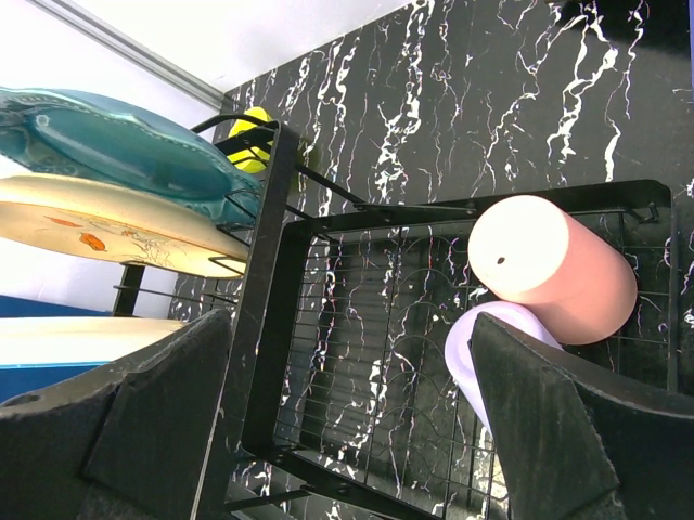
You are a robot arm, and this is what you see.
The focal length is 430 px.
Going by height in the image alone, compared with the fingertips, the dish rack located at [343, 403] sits lower.
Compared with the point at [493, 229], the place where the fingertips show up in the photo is lower.
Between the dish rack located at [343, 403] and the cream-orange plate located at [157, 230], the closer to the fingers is the cream-orange plate.
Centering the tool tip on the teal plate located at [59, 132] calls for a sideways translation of 18.7 cm left.
